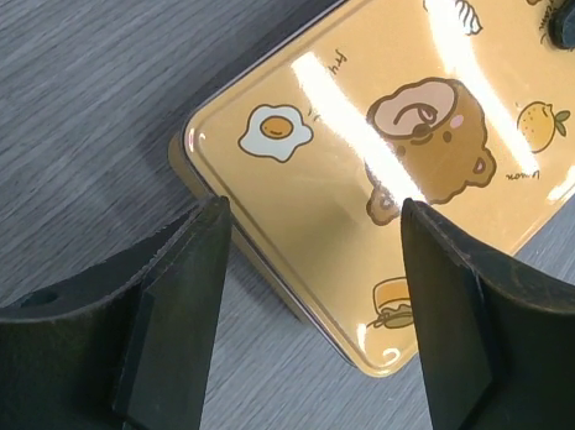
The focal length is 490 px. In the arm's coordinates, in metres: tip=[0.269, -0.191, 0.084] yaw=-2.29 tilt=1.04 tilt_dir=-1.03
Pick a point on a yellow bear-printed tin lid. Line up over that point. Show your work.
Yellow bear-printed tin lid: pixel (429, 90)
Spot straight below the gripper: (301, 206)
Error right in the picture ~ 0.043 m
Error up in the picture ~ 0.039 m
Picture right, in the arm's axes = (cos(yaw), sin(yaw)) = (cos(-2.29), sin(-2.29)) = (-0.659, -0.752)
Picture up, in the arm's axes = (-sin(yaw), cos(yaw)) = (0.752, -0.659)
Move = error right * picture right + error up * picture up = 0.043 * (-0.659, -0.752) + 0.039 * (0.752, -0.659) = (0.001, -0.058) m
New position = tip + move = (0.269, -0.191) + (0.001, -0.058) = (0.270, -0.249) m
Length of the move = sqrt(0.001**2 + (-0.058)**2) = 0.058 m
Lined up before moving (within 0.02 m)? 0.058 >= 0.02, so no
